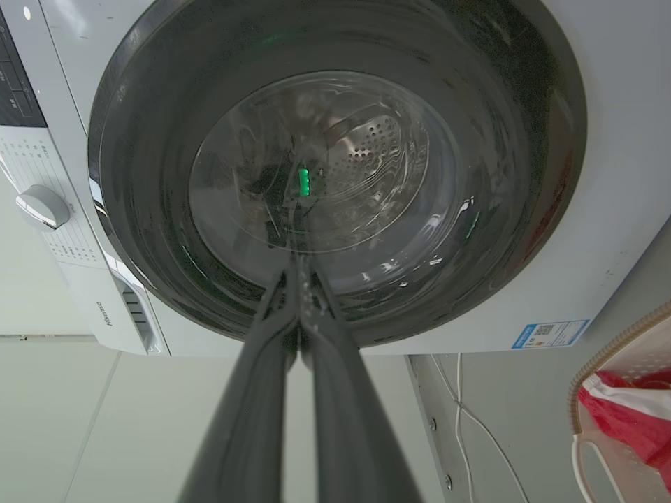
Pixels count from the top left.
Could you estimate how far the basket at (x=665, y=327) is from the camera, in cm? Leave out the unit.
37.4
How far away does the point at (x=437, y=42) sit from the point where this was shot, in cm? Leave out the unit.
27.8
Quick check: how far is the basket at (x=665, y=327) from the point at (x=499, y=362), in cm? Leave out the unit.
60.5
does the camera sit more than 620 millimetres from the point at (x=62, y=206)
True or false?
false
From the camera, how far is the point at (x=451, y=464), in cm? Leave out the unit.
121.6
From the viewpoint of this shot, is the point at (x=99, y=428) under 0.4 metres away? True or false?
false
